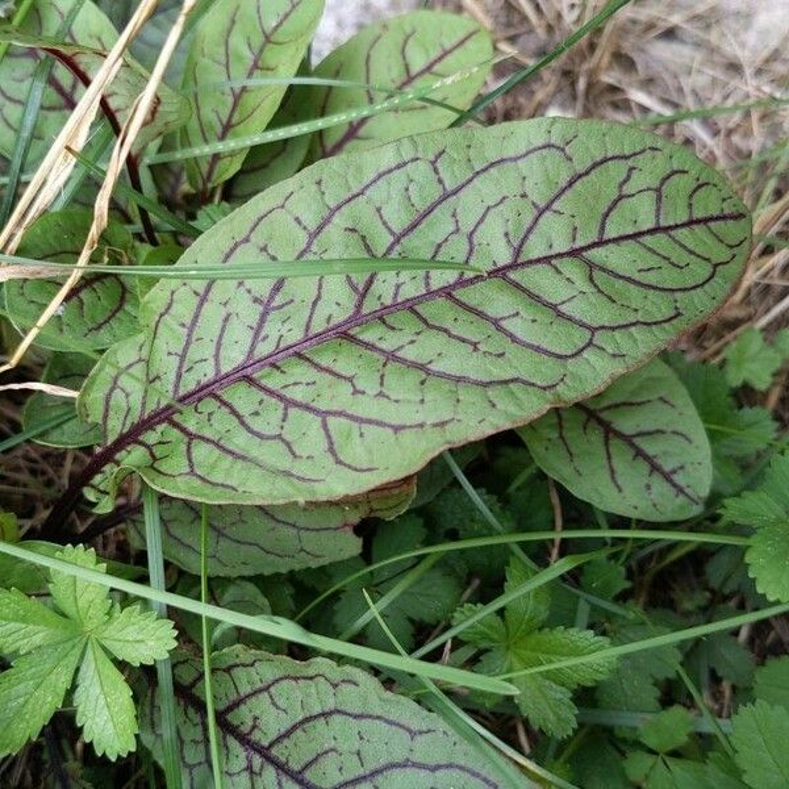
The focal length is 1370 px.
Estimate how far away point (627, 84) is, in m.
0.303
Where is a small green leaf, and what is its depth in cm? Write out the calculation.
Location: (630, 447)
Endpoints: (518, 431), (710, 458)
Span in pixels = √((710 - 518)² + (458 - 431)²) = 194 px
True span ≈ 3.5 cm
Distance = focal length · true span / span in pixels = 1370 · 3.5 / 194 = 24.7 cm
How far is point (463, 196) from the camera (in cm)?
22.2
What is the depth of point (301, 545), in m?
0.245
